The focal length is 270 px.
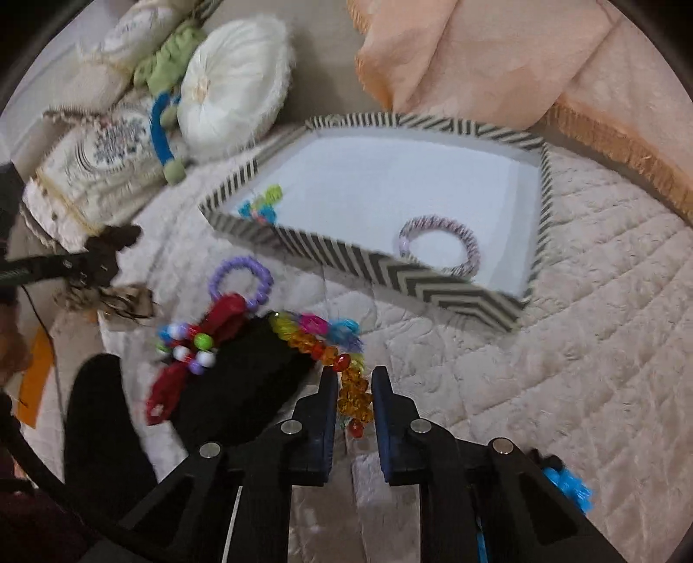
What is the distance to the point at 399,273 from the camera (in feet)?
0.492

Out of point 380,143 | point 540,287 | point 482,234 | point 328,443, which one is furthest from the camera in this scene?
point 380,143

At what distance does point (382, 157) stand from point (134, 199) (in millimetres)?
637

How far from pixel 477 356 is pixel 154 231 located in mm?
510

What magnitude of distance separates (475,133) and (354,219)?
183mm

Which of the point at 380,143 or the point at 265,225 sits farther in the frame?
the point at 380,143

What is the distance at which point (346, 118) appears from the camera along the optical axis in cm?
30.9

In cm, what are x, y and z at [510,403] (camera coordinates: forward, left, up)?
(11.7, -8.6, -5.1)

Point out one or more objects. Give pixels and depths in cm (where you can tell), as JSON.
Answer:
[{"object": "pale bracelet", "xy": [469, 247]}, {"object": "purple bead bracelet", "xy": [243, 277]}, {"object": "black cloth", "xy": [243, 380], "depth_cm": 12.7}, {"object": "blue bracelet", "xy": [567, 486]}]

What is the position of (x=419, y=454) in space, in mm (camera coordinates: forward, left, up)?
(69, -21, -44)

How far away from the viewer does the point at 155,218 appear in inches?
16.35

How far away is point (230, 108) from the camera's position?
37.1 cm

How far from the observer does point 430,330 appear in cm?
15.4

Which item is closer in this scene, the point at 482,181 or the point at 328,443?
the point at 328,443

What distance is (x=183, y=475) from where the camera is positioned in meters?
0.053

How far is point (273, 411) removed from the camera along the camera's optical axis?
5.27 inches

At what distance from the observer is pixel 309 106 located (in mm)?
475

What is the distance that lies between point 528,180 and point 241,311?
28.0cm
